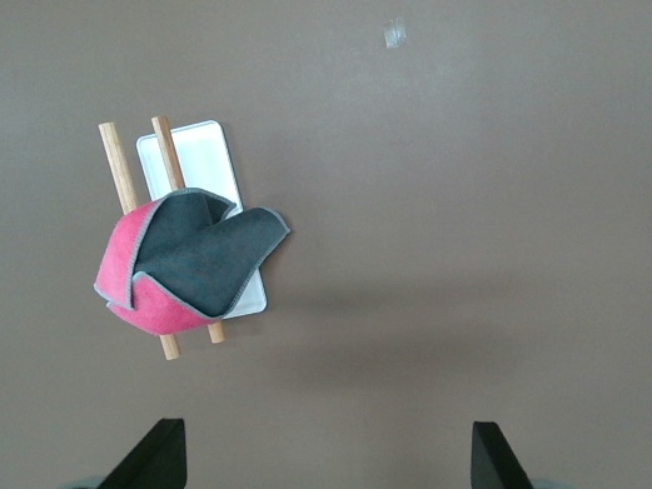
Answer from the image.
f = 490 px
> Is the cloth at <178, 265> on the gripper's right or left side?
left
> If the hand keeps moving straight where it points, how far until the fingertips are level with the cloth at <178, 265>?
31 cm
